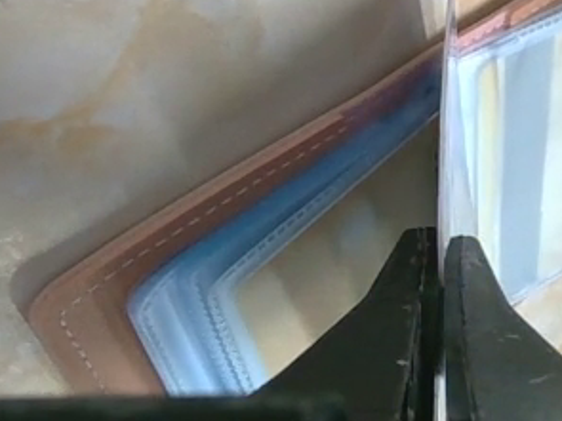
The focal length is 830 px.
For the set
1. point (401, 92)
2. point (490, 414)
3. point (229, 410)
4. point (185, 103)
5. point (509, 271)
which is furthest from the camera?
point (509, 271)

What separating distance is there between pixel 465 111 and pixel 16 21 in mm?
92

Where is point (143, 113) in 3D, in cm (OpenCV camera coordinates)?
(-1.9, -1.4, 12.4)

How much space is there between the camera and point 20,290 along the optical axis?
12.8 centimetres

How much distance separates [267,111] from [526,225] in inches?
3.71

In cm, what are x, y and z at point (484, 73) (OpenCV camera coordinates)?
(4.1, -2.8, 16.1)

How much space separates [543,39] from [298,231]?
0.217 feet

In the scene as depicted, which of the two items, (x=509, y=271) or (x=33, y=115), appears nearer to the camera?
(x=33, y=115)

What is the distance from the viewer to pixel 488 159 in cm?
17.9

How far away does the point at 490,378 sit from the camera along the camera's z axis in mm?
81

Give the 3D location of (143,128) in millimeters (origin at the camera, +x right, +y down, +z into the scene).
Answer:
(-19, -12, 126)

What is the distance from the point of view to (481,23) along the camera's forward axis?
0.157 metres

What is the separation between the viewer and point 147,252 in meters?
0.136

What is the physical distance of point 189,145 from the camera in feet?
0.434

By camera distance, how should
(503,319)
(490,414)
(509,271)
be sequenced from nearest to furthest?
(490,414) < (503,319) < (509,271)

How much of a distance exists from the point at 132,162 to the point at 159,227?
12 millimetres

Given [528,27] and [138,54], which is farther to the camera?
[528,27]

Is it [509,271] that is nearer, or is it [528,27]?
[528,27]

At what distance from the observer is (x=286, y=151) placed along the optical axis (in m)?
0.142

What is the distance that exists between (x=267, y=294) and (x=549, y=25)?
79mm

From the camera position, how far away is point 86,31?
11.2 cm

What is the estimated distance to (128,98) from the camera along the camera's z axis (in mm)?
121

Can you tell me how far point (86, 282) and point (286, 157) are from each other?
0.121ft
